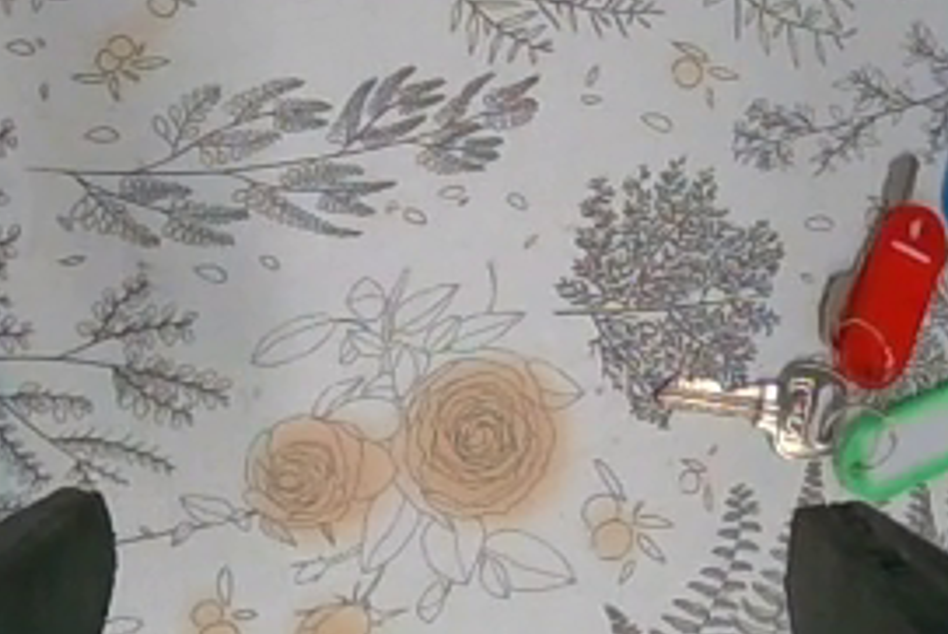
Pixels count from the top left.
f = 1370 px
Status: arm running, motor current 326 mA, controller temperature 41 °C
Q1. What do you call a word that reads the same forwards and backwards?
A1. A word that reads the same both ways is called a palindrome.

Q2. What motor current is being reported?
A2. The reported motor current is 326 mA.

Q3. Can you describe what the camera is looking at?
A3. The camera looks down at a pale surface printed with grey leaves, sprigs and orange flowers. Some keys with coloured tags lie on the right side. Two dark gripper fingers show at the bottom corners.

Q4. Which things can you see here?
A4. I can see keys with red and green tags, a floral-patterned surface and two dark gripper fingers.

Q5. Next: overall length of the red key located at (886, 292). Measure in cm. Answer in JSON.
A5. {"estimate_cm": 5}

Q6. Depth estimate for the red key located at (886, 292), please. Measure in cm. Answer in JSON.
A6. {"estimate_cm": 34}

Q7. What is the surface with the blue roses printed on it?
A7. The printed roses are orange, not blue.

